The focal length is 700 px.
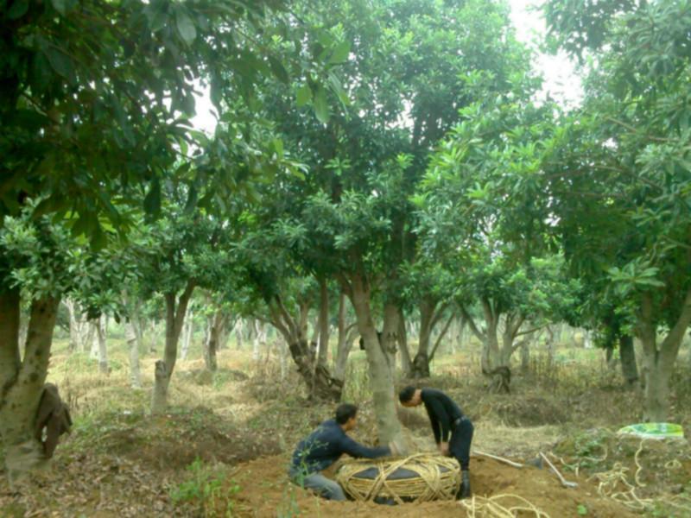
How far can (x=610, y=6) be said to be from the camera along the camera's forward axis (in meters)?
7.15

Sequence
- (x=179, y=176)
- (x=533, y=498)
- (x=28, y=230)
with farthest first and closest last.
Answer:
(x=28, y=230) > (x=533, y=498) > (x=179, y=176)

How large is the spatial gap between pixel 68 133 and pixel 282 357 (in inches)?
765

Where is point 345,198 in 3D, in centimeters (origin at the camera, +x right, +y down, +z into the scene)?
(1, -81, 938)

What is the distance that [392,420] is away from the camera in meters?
10.4

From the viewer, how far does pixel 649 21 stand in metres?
6.05

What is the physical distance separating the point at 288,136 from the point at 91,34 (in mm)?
5956

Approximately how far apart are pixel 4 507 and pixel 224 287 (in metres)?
6.58

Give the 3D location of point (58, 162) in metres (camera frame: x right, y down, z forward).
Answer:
(-1.61, -0.54, 3.90)

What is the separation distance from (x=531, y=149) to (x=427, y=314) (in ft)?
49.6

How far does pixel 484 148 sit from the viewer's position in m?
7.96

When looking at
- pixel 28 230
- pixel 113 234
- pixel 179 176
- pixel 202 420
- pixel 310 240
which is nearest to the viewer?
pixel 179 176

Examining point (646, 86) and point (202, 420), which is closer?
point (646, 86)

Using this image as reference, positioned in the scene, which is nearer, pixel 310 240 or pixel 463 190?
pixel 463 190

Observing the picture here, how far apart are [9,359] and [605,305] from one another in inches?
570

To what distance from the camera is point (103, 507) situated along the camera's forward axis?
23.3 ft

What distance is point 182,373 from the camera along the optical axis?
80.2ft

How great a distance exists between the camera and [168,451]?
10000 mm

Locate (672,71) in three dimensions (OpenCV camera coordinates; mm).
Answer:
(2867, -1648, 6098)

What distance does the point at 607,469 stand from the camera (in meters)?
9.14

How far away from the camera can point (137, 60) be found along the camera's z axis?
4.09 meters

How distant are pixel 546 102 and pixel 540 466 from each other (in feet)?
15.0

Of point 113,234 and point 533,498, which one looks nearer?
point 113,234
